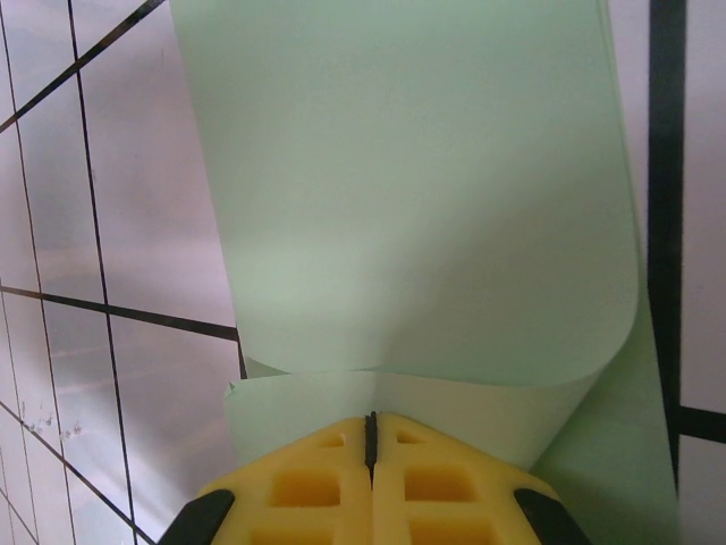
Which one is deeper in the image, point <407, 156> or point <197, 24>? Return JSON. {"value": "point <197, 24>"}
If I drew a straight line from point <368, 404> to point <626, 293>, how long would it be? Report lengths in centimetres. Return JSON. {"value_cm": 5.6}
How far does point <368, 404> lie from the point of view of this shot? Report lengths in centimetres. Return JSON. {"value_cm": 9.8}
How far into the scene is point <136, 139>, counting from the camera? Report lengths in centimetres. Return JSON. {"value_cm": 15.3}
